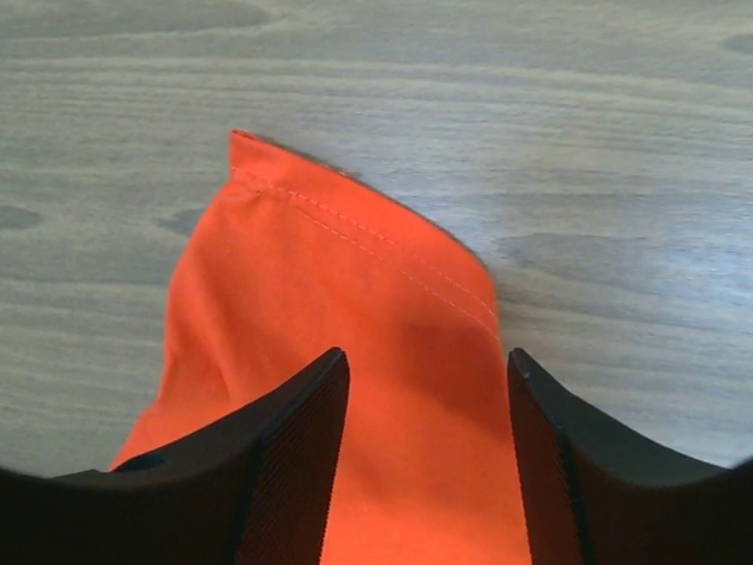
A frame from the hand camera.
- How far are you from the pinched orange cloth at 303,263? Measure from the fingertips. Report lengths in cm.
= 6.2
